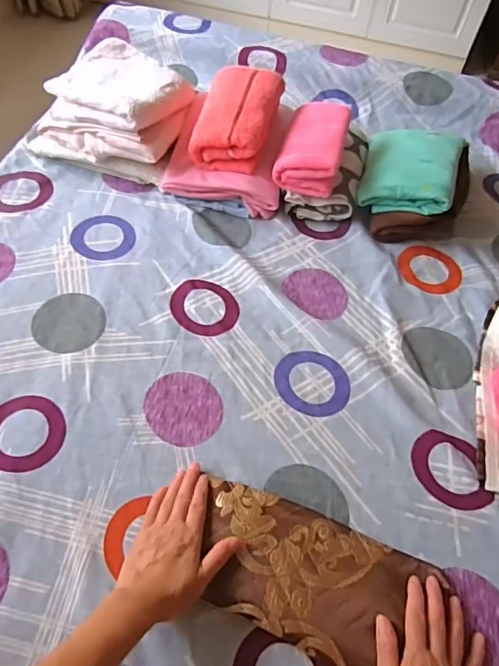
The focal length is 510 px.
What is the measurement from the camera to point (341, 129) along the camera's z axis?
74.3 centimetres

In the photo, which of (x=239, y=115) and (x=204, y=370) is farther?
(x=239, y=115)

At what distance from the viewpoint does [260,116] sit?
73.3 cm

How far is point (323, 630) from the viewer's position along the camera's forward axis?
496 mm

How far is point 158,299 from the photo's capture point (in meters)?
0.700

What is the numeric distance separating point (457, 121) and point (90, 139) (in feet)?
2.153

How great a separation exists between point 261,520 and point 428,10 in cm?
165.6

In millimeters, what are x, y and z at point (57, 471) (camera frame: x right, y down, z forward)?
(-211, 150, 571)

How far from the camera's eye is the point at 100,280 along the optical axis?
2.326 ft

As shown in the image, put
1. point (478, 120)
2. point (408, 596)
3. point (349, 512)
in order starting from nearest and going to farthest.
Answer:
1. point (408, 596)
2. point (349, 512)
3. point (478, 120)

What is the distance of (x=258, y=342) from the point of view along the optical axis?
0.677m

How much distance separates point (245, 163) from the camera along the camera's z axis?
0.754 m

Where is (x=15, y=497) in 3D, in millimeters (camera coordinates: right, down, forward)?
(-248, 172, 552)

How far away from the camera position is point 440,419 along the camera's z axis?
0.642 metres

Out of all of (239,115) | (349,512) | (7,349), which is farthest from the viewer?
(239,115)

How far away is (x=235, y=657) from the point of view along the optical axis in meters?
0.495

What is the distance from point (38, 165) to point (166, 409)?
0.484 meters

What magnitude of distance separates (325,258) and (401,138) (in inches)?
10.40

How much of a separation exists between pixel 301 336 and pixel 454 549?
0.969 ft

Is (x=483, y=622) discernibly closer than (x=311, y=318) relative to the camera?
Yes

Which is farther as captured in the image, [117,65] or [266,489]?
[117,65]

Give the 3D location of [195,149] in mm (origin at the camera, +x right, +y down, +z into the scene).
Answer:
(-82, -280, 757)

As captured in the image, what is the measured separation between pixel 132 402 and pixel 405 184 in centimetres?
48.6
